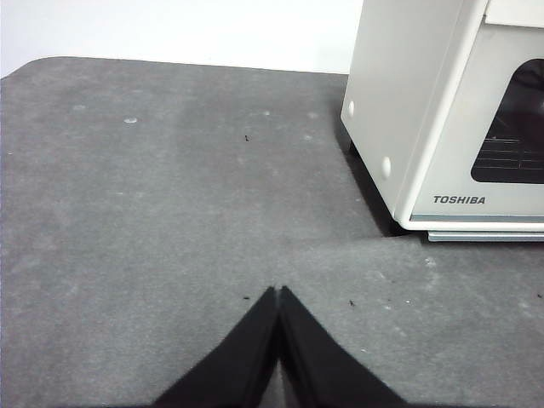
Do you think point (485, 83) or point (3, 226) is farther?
point (3, 226)

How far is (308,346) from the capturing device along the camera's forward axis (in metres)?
0.082

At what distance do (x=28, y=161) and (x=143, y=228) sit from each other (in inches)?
6.49

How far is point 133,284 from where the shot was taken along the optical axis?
0.890 ft

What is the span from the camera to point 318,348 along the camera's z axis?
0.266ft

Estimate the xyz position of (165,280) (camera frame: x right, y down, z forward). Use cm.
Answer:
(-7.5, 5.4, 27.6)

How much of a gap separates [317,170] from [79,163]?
0.801ft

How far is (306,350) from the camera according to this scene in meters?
0.081

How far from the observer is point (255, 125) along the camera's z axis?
1.660 ft

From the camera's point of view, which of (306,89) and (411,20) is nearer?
(411,20)

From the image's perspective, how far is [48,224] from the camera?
1.038 ft

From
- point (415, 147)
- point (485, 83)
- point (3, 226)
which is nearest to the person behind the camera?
point (485, 83)

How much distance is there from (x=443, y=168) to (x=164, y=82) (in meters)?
0.472

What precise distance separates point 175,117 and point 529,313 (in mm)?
432

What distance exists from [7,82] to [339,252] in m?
0.539

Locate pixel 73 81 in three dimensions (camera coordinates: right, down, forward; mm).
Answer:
(-294, -182, 581)

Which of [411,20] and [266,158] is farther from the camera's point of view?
[266,158]

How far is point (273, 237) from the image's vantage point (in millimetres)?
324

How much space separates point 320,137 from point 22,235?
335mm

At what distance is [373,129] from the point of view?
356 mm

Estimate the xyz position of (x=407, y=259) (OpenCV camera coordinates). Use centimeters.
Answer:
(11.0, 4.5, 31.4)

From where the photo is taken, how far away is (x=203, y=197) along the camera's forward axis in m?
0.363

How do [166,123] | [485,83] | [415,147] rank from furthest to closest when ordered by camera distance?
1. [166,123]
2. [415,147]
3. [485,83]
